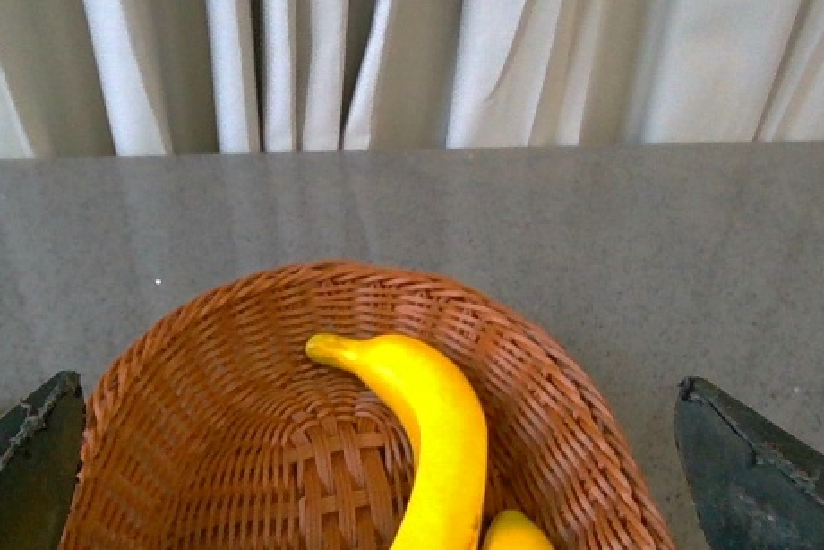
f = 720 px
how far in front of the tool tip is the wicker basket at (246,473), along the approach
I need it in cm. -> 16.7
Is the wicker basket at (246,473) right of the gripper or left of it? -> left
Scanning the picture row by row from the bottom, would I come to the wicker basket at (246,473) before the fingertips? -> yes
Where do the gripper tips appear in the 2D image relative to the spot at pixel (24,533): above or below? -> above
